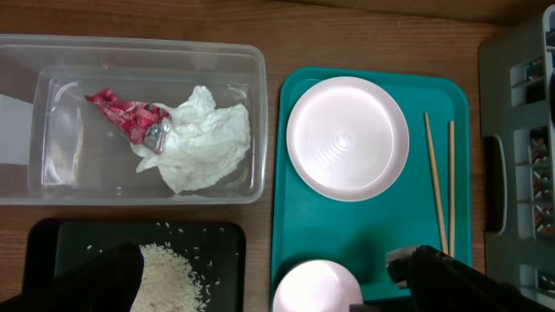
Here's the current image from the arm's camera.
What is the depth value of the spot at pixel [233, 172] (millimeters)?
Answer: 406
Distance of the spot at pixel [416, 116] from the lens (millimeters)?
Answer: 451
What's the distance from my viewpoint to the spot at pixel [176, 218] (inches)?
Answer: 15.8
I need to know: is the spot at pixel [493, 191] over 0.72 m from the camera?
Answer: no
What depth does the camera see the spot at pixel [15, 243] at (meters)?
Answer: 0.378
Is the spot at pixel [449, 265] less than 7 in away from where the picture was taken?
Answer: yes
